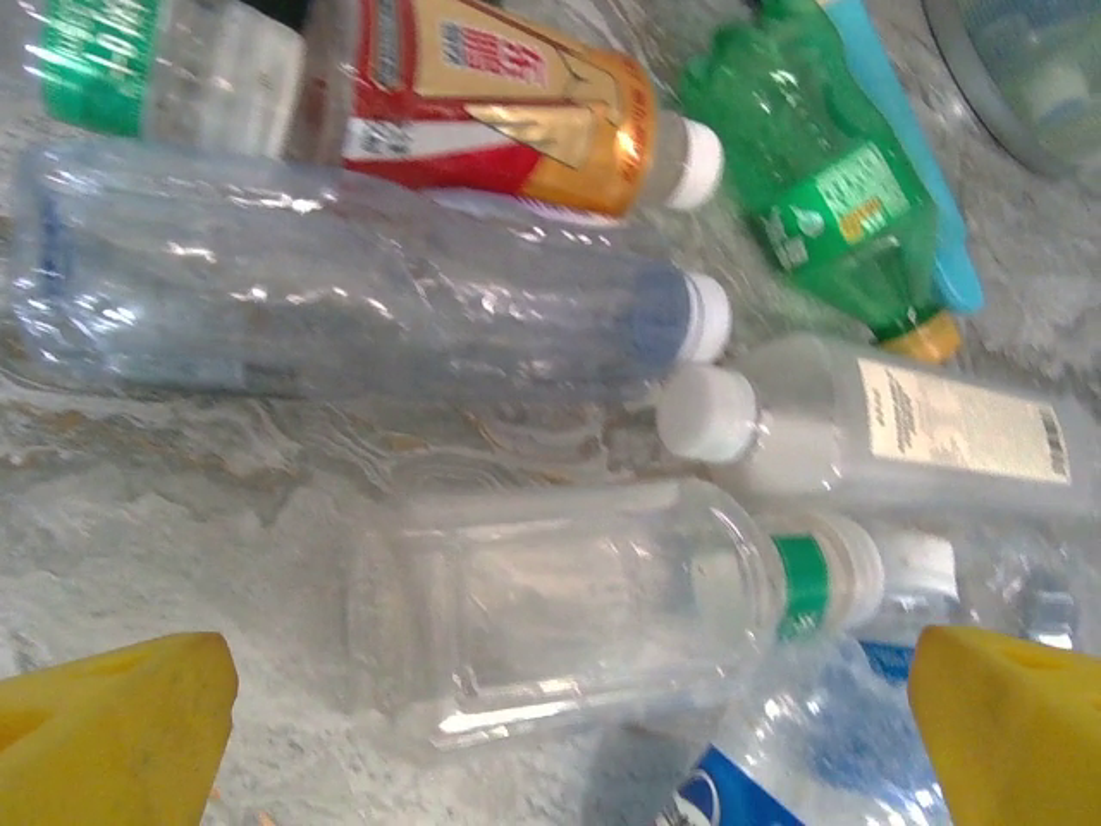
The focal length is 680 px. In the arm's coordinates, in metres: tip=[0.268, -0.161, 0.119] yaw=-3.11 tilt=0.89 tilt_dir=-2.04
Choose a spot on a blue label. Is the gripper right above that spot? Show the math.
Blue label: pixel (716, 795)
Going straight down, the gripper lands at: (437, 655)
Gap right in the picture ~ 0.079 m
Gap up in the picture ~ -0.036 m
Picture right, in the arm's axes = (cos(yaw), sin(yaw)) = (cos(-3.11), sin(-3.11)) = (-1.000, -0.032)
Picture up, in the arm's axes = (-sin(yaw), cos(yaw)) = (0.032, -1.000)
Move = gap right * picture right + gap up * picture up = 0.079 * (-1.000, -0.032) + (-0.036) * (0.032, -1.000) = (-0.080, 0.033) m
Goal = tip + move = (0.268, -0.161) + (-0.080, 0.033) = (0.188, -0.128) m
Distance to move = sqrt((-0.080)**2 + 0.033**2) = 0.087 m
Lined up (within 0.02 m)? 0.087 >= 0.02, so no
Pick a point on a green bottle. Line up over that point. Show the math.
Green bottle: pixel (835, 198)
Going straight down, the gripper lands at: (437, 655)
Gap right in the picture ~ 0.148 m
Gap up in the picture ~ 0.159 m
Picture right, in the arm's axes = (cos(yaw), sin(yaw)) = (cos(-3.11), sin(-3.11)) = (-1.000, -0.032)
Picture up, in the arm's axes = (-sin(yaw), cos(yaw)) = (0.032, -1.000)
Move = gap right * picture right + gap up * picture up = 0.148 * (-1.000, -0.032) + 0.159 * (0.032, -1.000) = (-0.143, -0.164) m
Goal = tip + move = (0.268, -0.161) + (-0.143, -0.164) = (0.125, -0.325) m
Distance to move = sqrt((-0.143)**2 + (-0.164)**2) = 0.218 m
Lined up to begin with (within 0.02 m)? 0.218 >= 0.02, so no
